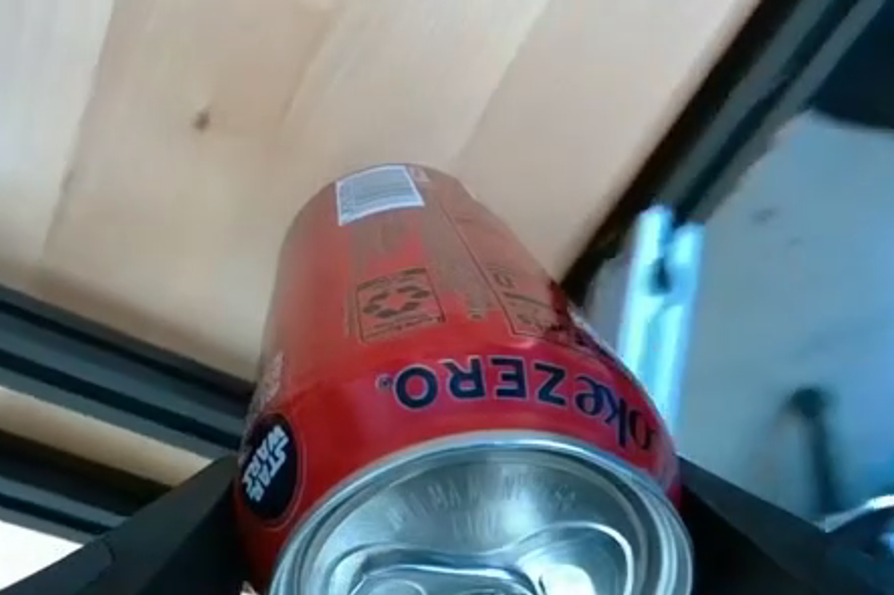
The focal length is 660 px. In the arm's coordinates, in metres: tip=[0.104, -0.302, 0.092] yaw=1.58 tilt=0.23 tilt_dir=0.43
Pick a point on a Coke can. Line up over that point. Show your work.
Coke can: pixel (467, 541)
Where the gripper would land: (423, 483)
Gap right in the image ≈ 0.000 m
Gap up in the image ≈ 0.016 m (measured in the arm's xy plane; from this camera angle, the point appears below the landing spot)
Image right, in the arm's axes = (cos(yaw), sin(yaw)) = (cos(1.58), sin(1.58)) = (-0.009, 1.000)
Image up, in the arm's axes = (-sin(yaw), cos(yaw)) = (-1.000, -0.009)
Move = gap right · image right + gap up · image up = 0.000 · (-0.009, 1.000) + 0.016 · (-1.000, -0.009) = (-0.016, 0.000) m
New position = tip + move = (0.104, -0.302) + (-0.016, 0.000) = (0.088, -0.302) m
Distance to move = √((-0.016)² + 0.000²) = 0.016 m
Lined up to begin with (within 0.02 m)? 0.016 < 0.02, so yes
